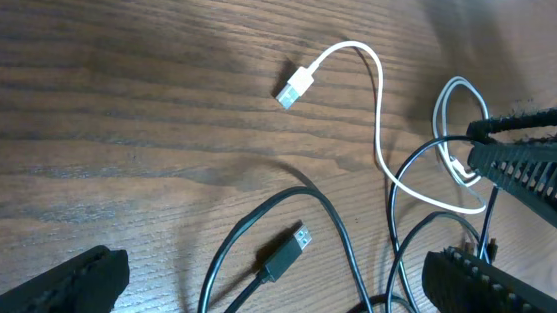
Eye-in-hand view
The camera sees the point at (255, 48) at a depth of 200 millimeters.
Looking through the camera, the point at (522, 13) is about 450 millimeters away.
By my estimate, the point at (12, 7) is 134 millimeters from the camera.
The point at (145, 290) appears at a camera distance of 158 millimeters.
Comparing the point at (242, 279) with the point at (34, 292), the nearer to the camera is the point at (34, 292).
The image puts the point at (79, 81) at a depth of 146 millimeters.
